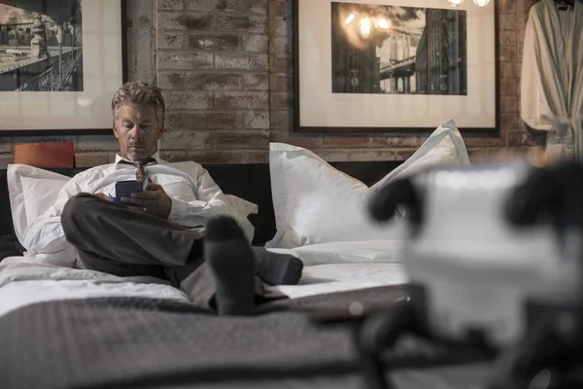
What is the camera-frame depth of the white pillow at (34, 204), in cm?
261.5
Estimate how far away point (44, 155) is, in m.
2.826
